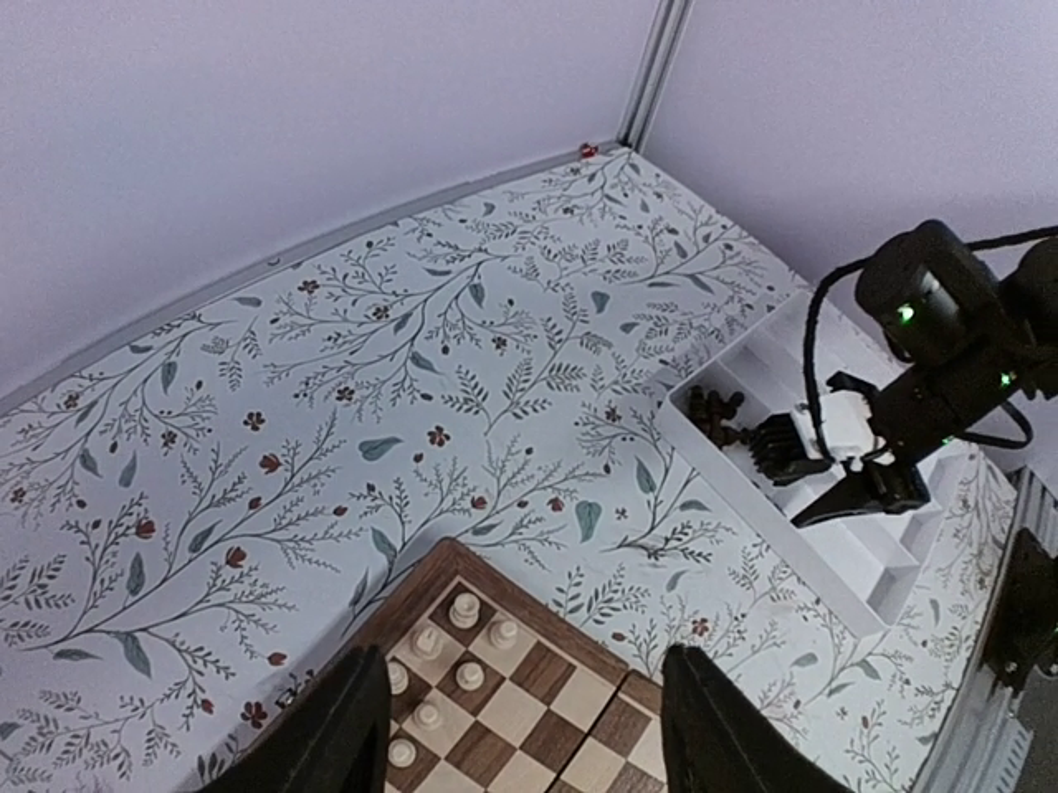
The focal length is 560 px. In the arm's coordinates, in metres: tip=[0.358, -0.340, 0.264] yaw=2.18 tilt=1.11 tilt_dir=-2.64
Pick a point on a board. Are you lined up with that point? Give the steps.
Board: pixel (559, 719)
Spot straight below the gripper: (445, 728)
Error right in the picture ≈ 0.065 m
Error up in the picture ≈ 0.007 m
Picture right, in the arm's axes = (cos(yaw), sin(yaw)) = (cos(2.18), sin(2.18)) = (-0.572, 0.820)
Picture up, in the arm's axes = (-sin(yaw), cos(yaw)) = (-0.820, -0.572)
Move = error right × picture right + error up × picture up = 0.065 × (-0.572, 0.820) + 0.007 × (-0.820, -0.572) = (-0.043, 0.049) m
Goal = tip + move = (0.358, -0.340) + (-0.043, 0.049) = (0.315, -0.291) m
Distance to move = √((-0.043)² + 0.049²) = 0.065 m
Lined up (within 0.02 m)? 0.065 ≥ 0.02, so no
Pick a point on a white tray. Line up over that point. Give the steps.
White tray: pixel (862, 562)
Spot straight below the gripper: (445, 728)
Error right in the picture ≈ 0.344 m
Error up in the picture ≈ 0.114 m
Picture right, in the arm's axes = (cos(yaw), sin(yaw)) = (cos(2.18), sin(2.18)) = (-0.572, 0.820)
Picture up, in the arm's axes = (-sin(yaw), cos(yaw)) = (-0.820, -0.572)
Move = error right × picture right + error up × picture up = 0.344 × (-0.572, 0.820) + 0.114 × (-0.820, -0.572) = (-0.290, 0.217) m
Goal = tip + move = (0.358, -0.340) + (-0.290, 0.217) = (0.068, -0.123) m
Distance to move = √((-0.290)² + 0.217²) = 0.362 m
Lined up to begin with (within 0.02 m)? 0.362 ≥ 0.02, so no
